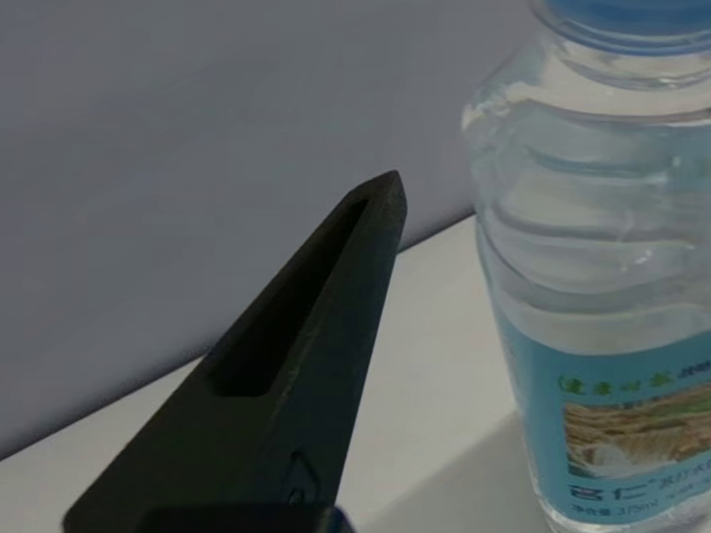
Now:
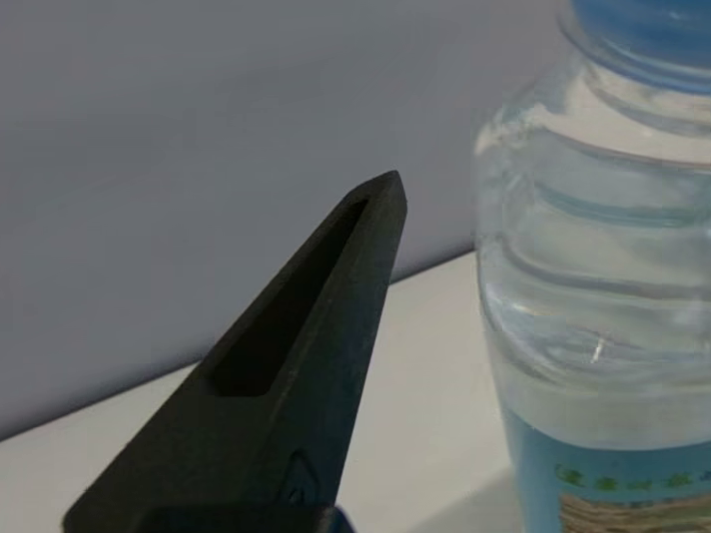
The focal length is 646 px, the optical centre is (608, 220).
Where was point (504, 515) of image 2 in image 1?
[511, 457]
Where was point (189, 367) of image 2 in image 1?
[197, 361]
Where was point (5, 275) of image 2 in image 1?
[10, 290]
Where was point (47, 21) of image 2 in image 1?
[32, 43]
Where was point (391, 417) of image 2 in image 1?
[392, 385]
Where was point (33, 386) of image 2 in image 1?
[44, 395]
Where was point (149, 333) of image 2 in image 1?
[150, 334]
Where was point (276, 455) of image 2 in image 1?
on the gripper
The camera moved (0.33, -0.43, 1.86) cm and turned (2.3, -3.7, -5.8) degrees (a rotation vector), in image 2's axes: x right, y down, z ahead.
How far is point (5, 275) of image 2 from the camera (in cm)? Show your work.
Same point in image 1: (10, 290)
Lens distortion: too large to triangulate
Estimated depth ~ 16.7 cm
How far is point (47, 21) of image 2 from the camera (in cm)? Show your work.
Same point in image 1: (32, 43)
Lens distortion: too large to triangulate
Estimated depth ~ 13.9 cm
